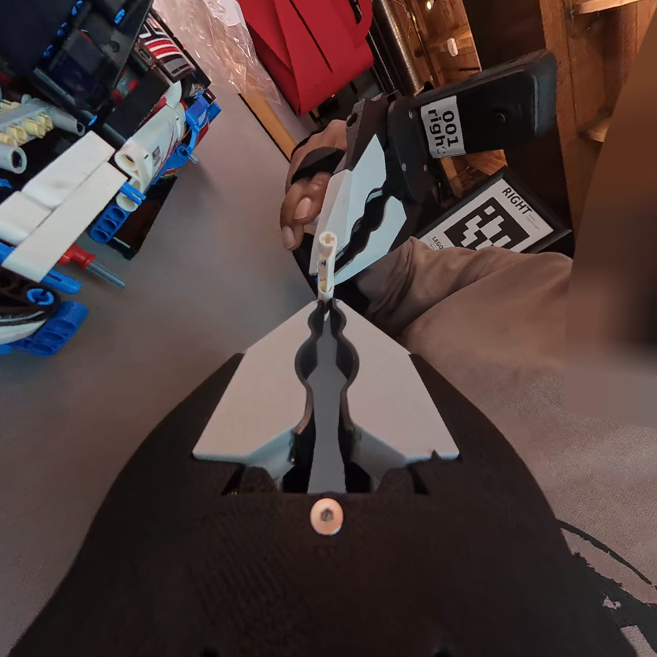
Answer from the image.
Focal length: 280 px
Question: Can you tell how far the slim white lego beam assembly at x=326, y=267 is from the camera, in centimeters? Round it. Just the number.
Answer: 11

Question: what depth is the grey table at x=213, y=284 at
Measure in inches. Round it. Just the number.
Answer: 7

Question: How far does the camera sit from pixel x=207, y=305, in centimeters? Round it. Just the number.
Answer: 17

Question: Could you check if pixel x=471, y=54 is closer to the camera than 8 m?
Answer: Yes

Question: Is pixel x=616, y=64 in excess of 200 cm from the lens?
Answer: Yes

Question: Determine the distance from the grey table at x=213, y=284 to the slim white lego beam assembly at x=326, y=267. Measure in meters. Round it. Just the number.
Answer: 0.11

